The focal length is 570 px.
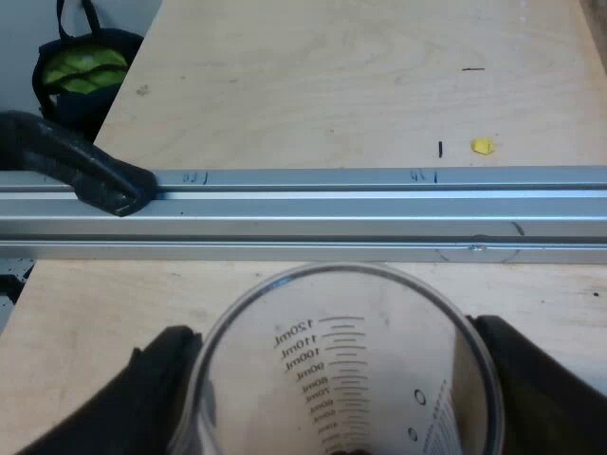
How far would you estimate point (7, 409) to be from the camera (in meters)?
0.224

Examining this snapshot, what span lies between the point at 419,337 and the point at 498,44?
10.61 inches

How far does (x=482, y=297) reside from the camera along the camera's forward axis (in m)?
0.238

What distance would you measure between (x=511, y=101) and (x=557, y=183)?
0.093 metres

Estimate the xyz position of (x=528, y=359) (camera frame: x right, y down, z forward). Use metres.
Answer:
(0.036, 0.020, 0.096)

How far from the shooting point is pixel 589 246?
9.33 inches

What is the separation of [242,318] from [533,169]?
6.46 inches

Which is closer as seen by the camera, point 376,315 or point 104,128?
point 376,315

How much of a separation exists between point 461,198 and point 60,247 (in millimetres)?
178

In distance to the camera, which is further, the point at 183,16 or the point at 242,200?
the point at 183,16

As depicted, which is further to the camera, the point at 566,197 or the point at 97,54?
the point at 97,54

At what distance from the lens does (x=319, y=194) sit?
245mm

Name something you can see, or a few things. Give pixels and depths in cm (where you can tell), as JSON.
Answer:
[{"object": "metal rail", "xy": [331, 204], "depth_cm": 24.0}, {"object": "measuring glass", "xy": [346, 374]}]

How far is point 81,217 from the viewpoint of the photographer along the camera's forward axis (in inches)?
9.66

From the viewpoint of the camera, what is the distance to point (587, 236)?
23.3 centimetres

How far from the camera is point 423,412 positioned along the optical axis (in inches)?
5.46

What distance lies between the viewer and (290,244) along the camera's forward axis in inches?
9.92

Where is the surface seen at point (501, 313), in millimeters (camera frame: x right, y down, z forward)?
(77, 29, 233)
